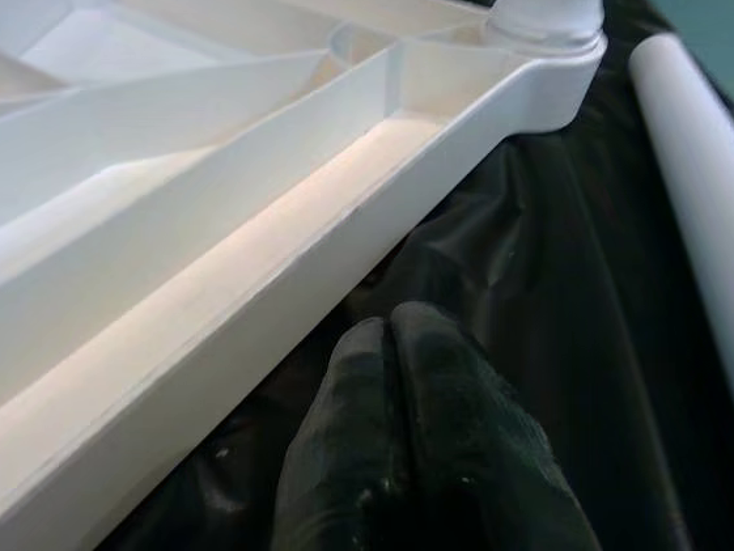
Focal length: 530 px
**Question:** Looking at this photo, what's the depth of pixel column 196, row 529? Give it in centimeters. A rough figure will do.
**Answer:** It's roughly 10 cm from the lens.

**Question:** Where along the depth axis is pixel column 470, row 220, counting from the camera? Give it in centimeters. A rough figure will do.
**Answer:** I'd say 17 cm.

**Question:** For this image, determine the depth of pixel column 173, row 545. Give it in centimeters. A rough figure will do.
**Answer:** 10 cm from the camera.

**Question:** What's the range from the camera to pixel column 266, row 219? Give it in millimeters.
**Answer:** Its depth is about 159 mm.

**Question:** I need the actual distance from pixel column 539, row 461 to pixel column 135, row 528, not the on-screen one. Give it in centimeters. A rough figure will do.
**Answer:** About 8 cm apart.

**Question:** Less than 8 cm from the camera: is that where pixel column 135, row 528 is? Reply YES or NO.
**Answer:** NO

